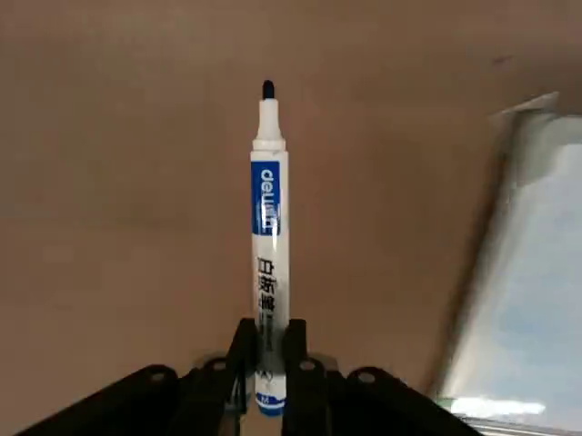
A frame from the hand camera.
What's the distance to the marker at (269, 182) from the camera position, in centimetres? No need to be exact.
Close to 13 centimetres.
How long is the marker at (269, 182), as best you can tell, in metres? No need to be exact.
It comes to about 0.13 metres.
